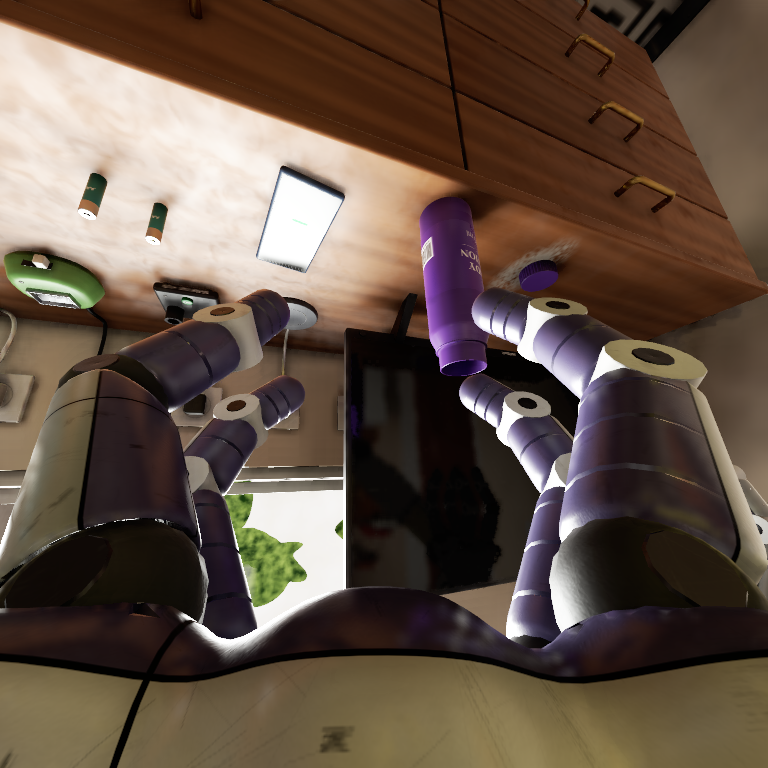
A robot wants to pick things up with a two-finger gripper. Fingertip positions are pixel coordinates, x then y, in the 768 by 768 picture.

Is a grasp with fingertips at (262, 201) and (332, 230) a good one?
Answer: Yes

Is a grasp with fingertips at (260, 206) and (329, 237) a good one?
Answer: Yes

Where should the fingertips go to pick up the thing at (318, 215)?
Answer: [[258, 212], [329, 239]]

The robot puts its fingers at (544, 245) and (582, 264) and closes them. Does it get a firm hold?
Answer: No

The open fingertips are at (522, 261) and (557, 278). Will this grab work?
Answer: Yes

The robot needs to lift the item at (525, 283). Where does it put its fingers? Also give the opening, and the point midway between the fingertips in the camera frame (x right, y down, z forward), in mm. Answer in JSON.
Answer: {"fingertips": [[512, 281], [564, 263]], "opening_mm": 75, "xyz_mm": [244, -176, 491]}

